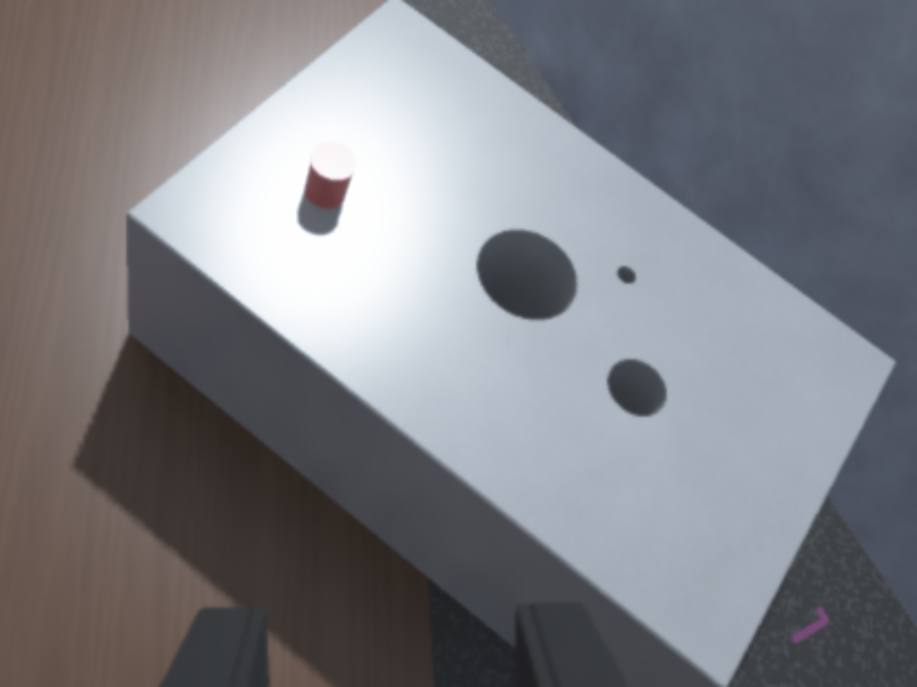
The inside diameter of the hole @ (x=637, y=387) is 1.4 centimeters.
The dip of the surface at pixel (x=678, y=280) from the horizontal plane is 0 degrees.
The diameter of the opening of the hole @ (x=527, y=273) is 2.4 centimeters.
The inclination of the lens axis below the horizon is 57 degrees.
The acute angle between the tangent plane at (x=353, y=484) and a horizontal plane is 90 degrees.
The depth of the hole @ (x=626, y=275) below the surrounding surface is 0.4 centimeters.
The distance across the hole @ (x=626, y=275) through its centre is 0.5 centimeters.
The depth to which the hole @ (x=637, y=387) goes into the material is 1.4 centimeters.
